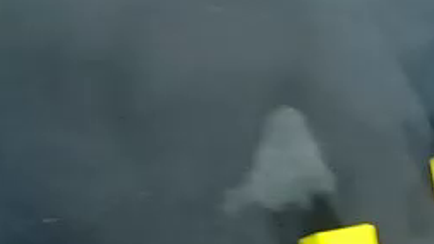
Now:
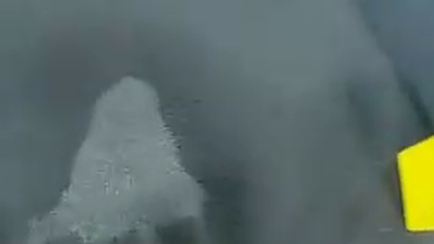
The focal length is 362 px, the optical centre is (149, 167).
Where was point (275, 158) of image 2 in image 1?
[367, 159]
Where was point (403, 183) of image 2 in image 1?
[433, 175]
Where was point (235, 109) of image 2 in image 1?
[346, 129]
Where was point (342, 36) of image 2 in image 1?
[397, 92]
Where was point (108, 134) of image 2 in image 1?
[277, 138]
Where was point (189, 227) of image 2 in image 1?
[326, 195]
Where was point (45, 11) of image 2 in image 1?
[222, 51]
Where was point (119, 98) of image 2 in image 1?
[281, 116]
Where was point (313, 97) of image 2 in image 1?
[384, 126]
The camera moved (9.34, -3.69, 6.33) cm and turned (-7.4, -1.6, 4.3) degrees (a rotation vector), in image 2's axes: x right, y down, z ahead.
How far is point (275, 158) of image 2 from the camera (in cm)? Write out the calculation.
Match in image 1: (367, 159)
Lens distortion: too large to triangulate
Estimated depth ≈ 12.3 cm
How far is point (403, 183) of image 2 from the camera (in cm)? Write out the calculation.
Match in image 1: (433, 175)
Lens distortion: too large to triangulate
Estimated depth ≈ 11.2 cm
